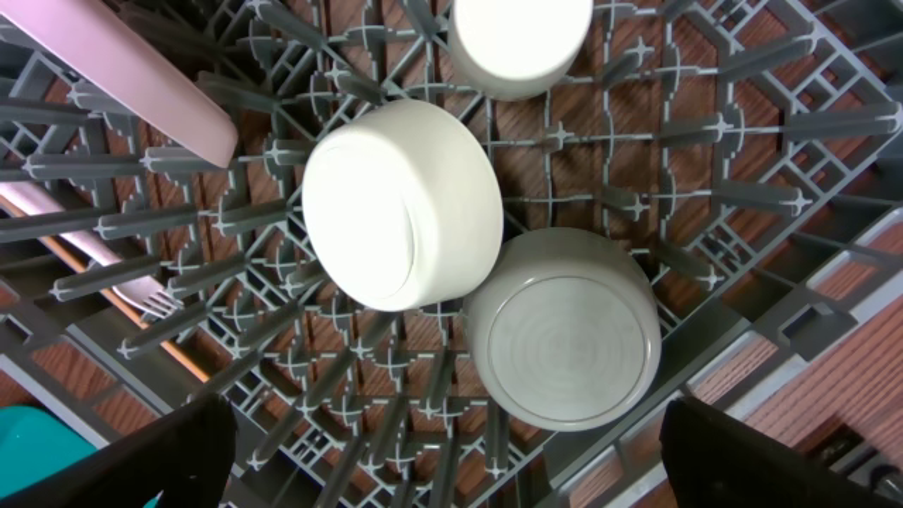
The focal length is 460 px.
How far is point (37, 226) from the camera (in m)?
0.30
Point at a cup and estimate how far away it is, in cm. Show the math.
Pixel: (562, 330)
Endpoints: (473, 358), (653, 299)
Size in the image = √((653 − 473)² + (358 − 299)²) = 189 px
Actual size ≈ 10.1 cm
Distance = focal length × actual size ÷ size in the image = 460 × 10.1 ÷ 189 = 24.6 cm
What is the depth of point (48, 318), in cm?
31.4
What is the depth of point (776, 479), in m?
0.06
